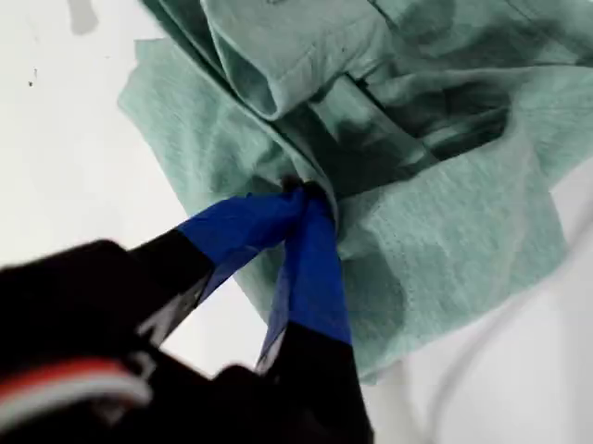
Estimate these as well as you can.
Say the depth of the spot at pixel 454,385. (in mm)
206
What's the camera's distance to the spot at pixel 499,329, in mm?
195
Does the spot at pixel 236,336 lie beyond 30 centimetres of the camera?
no
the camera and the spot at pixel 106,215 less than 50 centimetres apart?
yes
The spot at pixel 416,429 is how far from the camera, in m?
0.216
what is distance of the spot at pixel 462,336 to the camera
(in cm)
20.1
